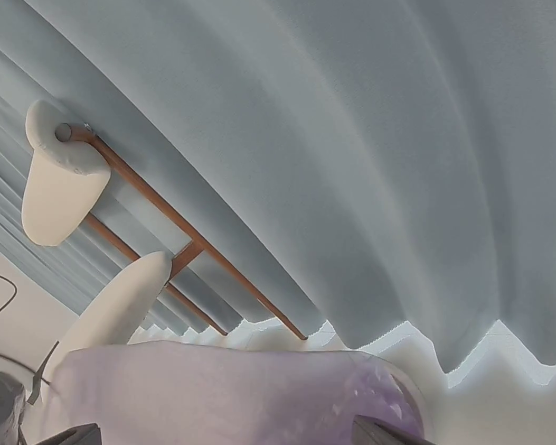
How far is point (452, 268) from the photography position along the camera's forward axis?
29.4cm

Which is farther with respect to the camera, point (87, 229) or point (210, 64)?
point (87, 229)

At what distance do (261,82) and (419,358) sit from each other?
536 mm

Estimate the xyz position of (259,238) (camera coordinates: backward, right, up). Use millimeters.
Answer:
(-398, -26, -22)

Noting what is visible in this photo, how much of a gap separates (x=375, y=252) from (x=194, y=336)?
72.9 cm

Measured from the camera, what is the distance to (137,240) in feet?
2.079

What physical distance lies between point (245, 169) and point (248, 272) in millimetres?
231

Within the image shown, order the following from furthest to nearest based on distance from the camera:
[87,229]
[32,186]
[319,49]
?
[87,229] → [32,186] → [319,49]

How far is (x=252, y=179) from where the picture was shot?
36.8 centimetres

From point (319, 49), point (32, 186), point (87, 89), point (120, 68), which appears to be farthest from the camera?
point (32, 186)

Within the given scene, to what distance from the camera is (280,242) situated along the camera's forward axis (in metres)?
0.407

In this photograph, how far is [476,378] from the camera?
1.240 feet

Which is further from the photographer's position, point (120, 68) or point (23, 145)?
point (23, 145)

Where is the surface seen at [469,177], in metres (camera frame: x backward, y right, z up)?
(-0.264, 0.196, 0.054)

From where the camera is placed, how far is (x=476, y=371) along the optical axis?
1.274 feet

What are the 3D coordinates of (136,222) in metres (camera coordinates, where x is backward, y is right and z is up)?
(-0.602, -0.331, 0.012)

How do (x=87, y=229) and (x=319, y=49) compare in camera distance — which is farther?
(x=87, y=229)

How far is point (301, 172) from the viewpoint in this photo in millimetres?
381

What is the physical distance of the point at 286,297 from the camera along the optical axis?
1.844 feet

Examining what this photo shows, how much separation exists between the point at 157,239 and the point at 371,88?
557mm

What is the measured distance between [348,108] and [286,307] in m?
0.432

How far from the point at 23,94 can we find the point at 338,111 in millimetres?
641

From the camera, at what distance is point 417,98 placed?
0.227m
